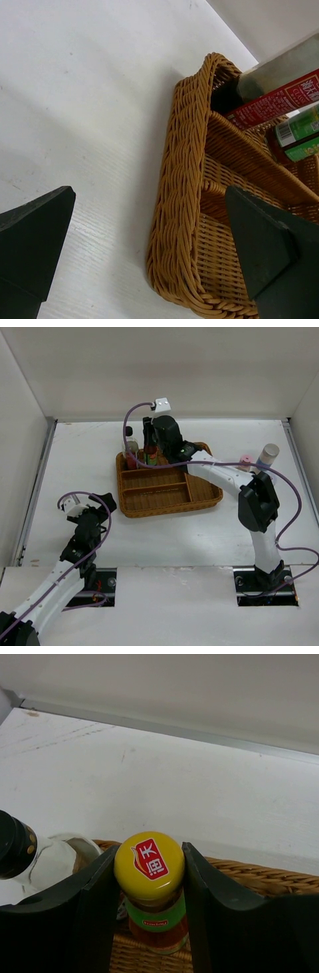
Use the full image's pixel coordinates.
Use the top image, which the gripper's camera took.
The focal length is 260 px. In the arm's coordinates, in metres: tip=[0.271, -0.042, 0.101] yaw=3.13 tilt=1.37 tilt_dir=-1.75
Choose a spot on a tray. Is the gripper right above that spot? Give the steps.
Tray: at (188, 199)
Spot straight below the gripper: (80, 219)
Error right in the image ≈ 0.065 m
Error up in the image ≈ 0.015 m
Image right, in the arm's axes = (cos(yaw), sin(yaw)) = (cos(3.13), sin(3.13)) = (-1.000, 0.012)
Image up, in the arm's axes = (-sin(yaw), cos(yaw)) = (-0.012, -1.000)
Move = error right · image right + error up · image up = 0.065 · (-1.000, 0.012) + 0.015 · (-0.012, -1.000) = (-0.065, -0.014) m
New position = tip + move = (0.271, -0.042) + (-0.065, -0.014) = (0.206, -0.056) m
Distance to move = √((-0.065)² + (-0.014)²) = 0.066 m
Lined up (within 0.02 m)? 0.066 ≥ 0.02, so no
